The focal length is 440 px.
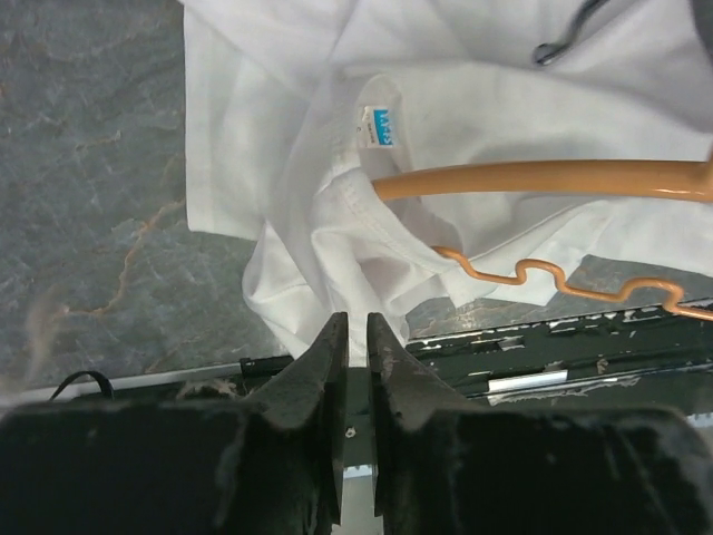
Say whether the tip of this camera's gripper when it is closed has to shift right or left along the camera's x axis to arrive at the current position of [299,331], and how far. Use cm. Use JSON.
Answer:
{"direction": "left", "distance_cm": 4.7}

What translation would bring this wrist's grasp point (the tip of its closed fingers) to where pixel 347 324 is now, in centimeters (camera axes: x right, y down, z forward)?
(-0.3, 0.0, -0.8)

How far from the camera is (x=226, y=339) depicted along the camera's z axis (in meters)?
0.353

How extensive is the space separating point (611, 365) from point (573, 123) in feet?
0.703

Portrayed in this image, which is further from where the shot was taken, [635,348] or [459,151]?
[635,348]

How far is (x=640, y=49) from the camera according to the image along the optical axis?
31.1 centimetres

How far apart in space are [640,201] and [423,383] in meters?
0.289

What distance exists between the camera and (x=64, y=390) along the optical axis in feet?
1.168

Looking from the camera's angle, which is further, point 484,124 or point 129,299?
point 129,299

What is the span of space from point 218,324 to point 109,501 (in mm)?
336

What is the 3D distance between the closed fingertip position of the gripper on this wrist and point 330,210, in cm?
7.3

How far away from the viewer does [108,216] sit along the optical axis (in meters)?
0.322

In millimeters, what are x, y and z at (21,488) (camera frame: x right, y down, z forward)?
(-24, 15, 30)

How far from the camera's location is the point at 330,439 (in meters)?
0.093

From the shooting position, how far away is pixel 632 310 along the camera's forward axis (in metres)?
0.368

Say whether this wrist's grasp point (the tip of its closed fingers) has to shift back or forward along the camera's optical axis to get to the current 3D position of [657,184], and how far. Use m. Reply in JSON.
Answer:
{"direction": "back", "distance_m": 0.028}

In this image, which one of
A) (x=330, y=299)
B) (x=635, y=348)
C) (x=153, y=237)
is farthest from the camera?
(x=635, y=348)

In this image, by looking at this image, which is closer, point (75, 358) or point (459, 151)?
point (459, 151)

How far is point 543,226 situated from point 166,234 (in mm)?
272

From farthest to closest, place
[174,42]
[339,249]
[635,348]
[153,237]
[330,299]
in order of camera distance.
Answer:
1. [635,348]
2. [153,237]
3. [174,42]
4. [330,299]
5. [339,249]

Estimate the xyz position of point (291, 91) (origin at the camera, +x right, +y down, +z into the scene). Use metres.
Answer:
(-0.051, -0.123, 0.306)

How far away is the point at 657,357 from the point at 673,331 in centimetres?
2.6

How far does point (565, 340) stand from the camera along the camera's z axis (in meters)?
0.372

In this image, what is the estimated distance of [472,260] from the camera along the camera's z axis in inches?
11.60

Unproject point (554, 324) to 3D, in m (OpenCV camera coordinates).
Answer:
(0.162, 0.049, 0.367)

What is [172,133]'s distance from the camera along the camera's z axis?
12.17 inches

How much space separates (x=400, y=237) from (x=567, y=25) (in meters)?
0.223
